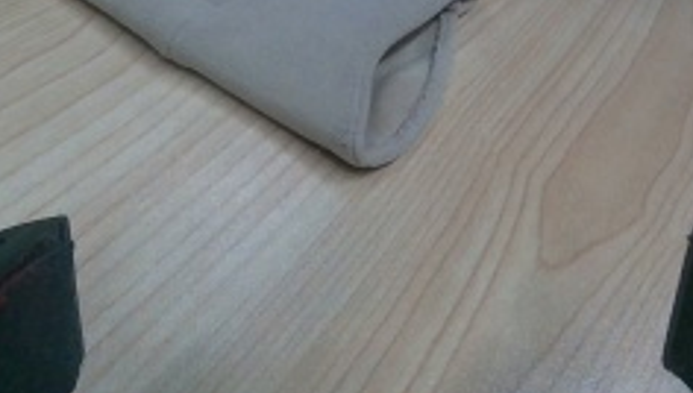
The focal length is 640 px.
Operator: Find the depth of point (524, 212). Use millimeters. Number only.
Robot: 149
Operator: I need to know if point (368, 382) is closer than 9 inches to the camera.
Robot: yes
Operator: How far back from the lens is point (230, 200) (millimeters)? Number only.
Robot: 137
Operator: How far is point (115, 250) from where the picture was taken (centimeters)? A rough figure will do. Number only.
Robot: 12
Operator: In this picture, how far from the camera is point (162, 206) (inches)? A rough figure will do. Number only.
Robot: 5
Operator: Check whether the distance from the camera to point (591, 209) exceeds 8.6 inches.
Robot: no
